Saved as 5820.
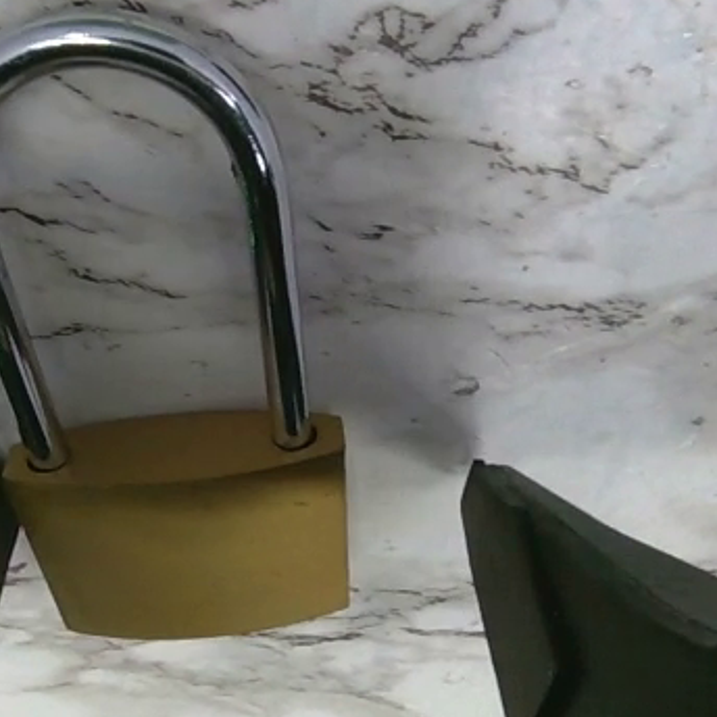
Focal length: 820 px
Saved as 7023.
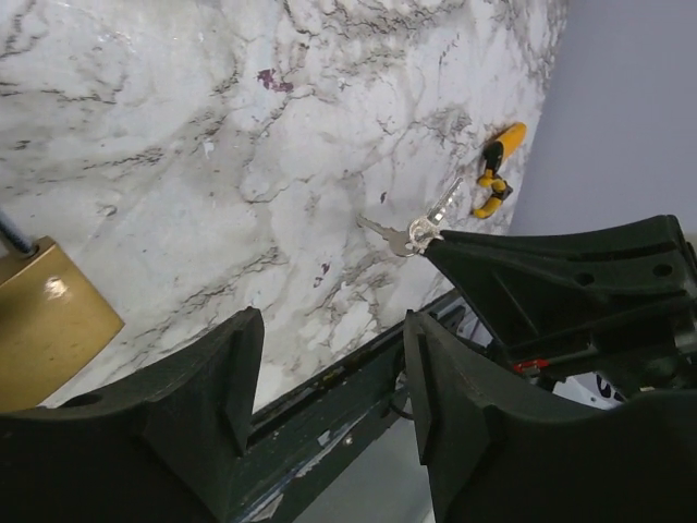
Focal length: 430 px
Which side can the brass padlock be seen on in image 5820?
left
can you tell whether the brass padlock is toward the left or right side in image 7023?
left
